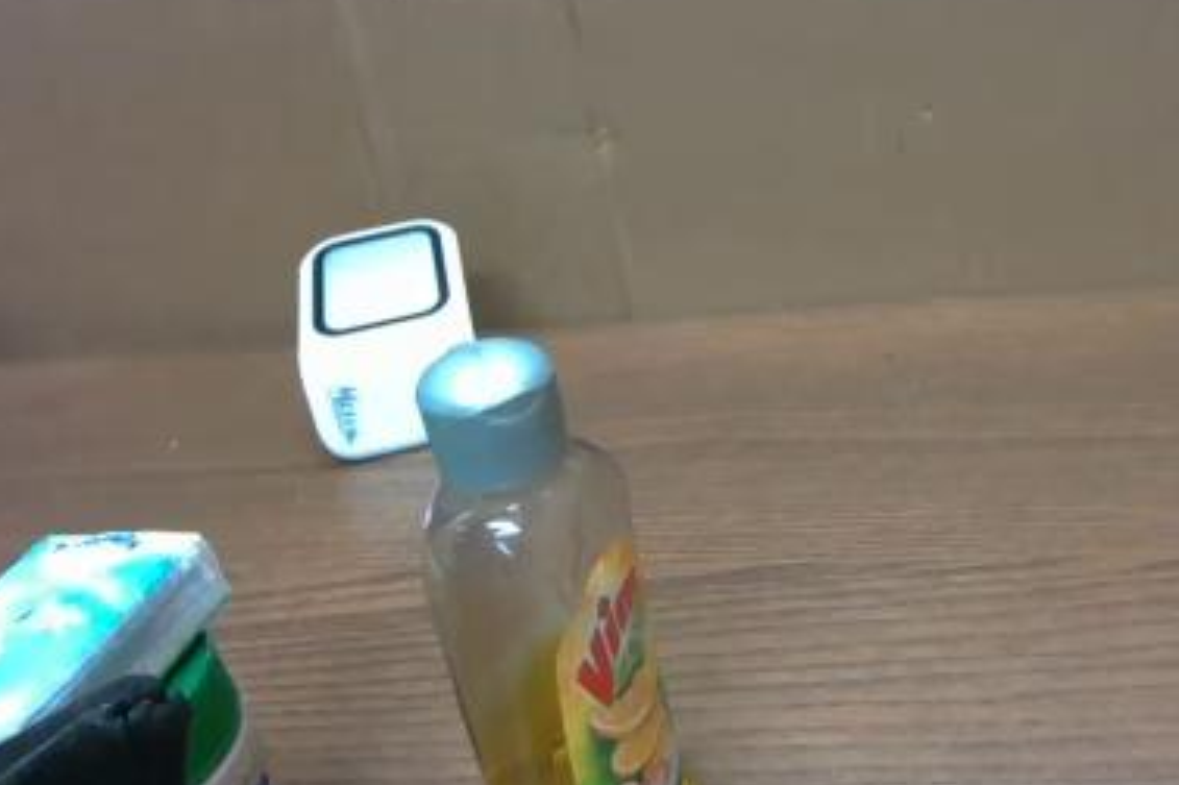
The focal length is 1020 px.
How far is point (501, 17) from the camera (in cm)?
58.6
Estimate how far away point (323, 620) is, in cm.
41.6
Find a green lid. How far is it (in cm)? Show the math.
Location: (207, 673)
Edge pixels: (191, 645), (218, 761)
Apparent size = √((218 - 191)² + (761 - 645)²) = 119 px
Actual size ≈ 3.1 cm
Depth = focal length · actual size / apparent size = 1020 · 3.1 / 119 = 26.6 cm
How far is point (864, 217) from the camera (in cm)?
60.4
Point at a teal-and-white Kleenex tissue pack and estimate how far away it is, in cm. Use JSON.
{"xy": [101, 602], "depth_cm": 25.2}
